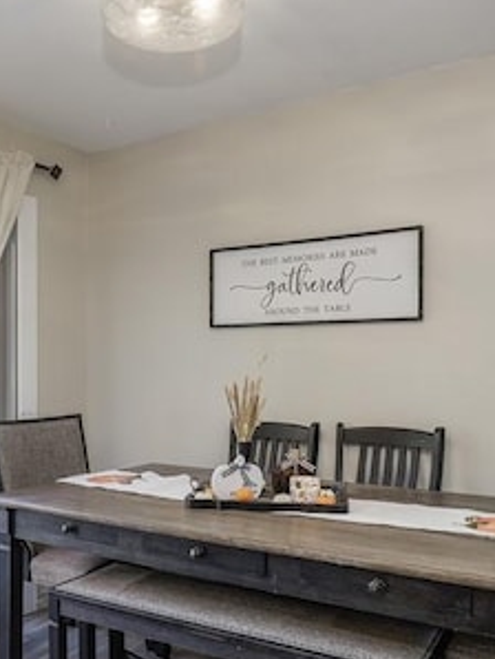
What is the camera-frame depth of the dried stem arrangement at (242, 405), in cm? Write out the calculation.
Opposite edges: (242, 376), (249, 442)
True span parallel to the image plane ≈ 24.5 cm
Span in pixels = sqrt((249 - 242)^2 + (442 - 376)^2) = 66 px
Focal length ≈ 680 px
Distance = focal length * true span / span in pixels = 680 * 24.5 / 66 = 252.4 cm
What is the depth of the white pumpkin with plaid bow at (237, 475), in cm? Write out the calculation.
Opposite edges: (209, 481), (266, 481)
True span parallel to the image plane ≈ 19.5 cm
Span in pixels = 266 - 209 = 57 px
Distance = focal length * true span / span in pixels = 680 * 19.5 / 57 = 232.6 cm
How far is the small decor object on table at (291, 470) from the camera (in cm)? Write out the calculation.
Opposite edges: (273, 490), (316, 466)
True span parallel to the image plane ≈ 17.3 cm
Span in pixels = sqrt((316 - 273)^2 + (490 - 466)^2) = 49 px
Distance = focal length * true span / span in pixels = 680 * 17.3 / 49 = 240.1 cm
